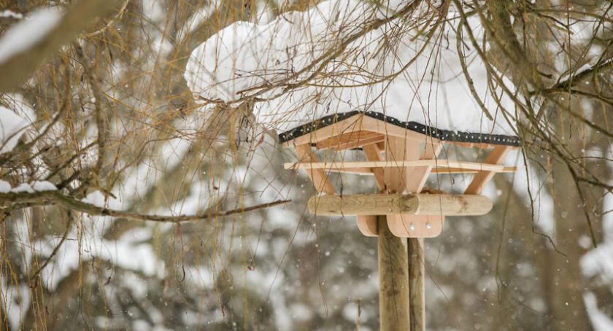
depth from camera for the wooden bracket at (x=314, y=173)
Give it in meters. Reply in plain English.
From the viewpoint of this photo, the wooden bracket at (x=314, y=173) is 2.52 m away.

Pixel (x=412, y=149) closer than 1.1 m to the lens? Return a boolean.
false

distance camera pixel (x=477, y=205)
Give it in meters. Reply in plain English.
The distance between the lens and pixel (x=477, y=205) is 2.55 m.

